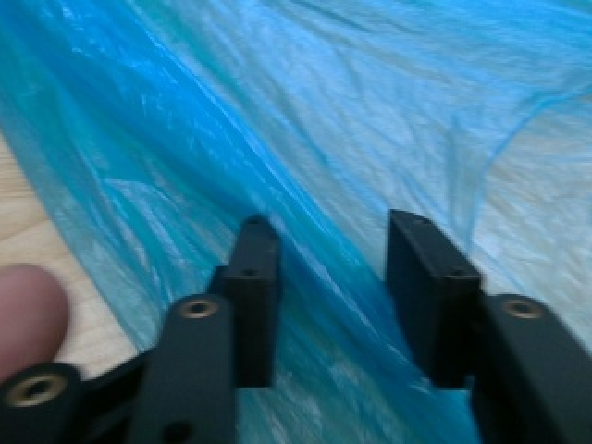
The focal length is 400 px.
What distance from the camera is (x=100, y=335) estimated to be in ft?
0.288

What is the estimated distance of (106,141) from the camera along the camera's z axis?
11.9cm

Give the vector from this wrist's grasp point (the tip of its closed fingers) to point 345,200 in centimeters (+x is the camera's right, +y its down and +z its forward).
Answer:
(0.4, -1.4, 0.6)

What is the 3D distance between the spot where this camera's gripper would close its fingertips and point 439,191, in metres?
0.041

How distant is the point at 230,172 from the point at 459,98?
0.305 ft

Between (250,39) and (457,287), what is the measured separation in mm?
118

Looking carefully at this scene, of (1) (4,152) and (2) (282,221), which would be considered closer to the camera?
(2) (282,221)

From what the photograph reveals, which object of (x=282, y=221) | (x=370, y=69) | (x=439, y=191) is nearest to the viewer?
(x=282, y=221)

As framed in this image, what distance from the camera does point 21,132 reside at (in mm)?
123

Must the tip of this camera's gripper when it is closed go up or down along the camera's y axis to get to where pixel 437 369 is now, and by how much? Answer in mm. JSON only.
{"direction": "down", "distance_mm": 22}

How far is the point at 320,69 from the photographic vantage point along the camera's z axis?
0.480ft

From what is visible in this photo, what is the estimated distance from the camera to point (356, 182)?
0.123 m

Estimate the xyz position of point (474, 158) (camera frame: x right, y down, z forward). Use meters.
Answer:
(0.060, -0.021, 0.134)

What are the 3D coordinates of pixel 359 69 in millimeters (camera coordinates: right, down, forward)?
(24, -57, 149)

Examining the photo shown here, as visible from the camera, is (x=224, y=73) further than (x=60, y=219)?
Yes

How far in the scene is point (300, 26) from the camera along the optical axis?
155mm

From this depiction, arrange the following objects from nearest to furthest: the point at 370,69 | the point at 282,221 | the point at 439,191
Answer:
the point at 282,221, the point at 439,191, the point at 370,69

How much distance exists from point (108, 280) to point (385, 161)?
0.087 metres

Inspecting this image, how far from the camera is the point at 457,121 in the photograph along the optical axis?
0.142 m

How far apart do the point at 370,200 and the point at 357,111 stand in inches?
1.44

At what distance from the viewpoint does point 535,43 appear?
0.535ft

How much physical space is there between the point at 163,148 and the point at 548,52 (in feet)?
0.513

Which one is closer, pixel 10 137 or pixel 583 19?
pixel 10 137

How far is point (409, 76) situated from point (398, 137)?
33 mm

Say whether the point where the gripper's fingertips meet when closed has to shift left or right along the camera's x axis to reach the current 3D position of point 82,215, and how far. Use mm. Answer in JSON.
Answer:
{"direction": "left", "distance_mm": 66}

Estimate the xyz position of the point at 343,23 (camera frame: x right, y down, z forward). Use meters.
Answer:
(0.019, -0.080, 0.160)

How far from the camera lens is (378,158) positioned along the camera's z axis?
12.9 centimetres
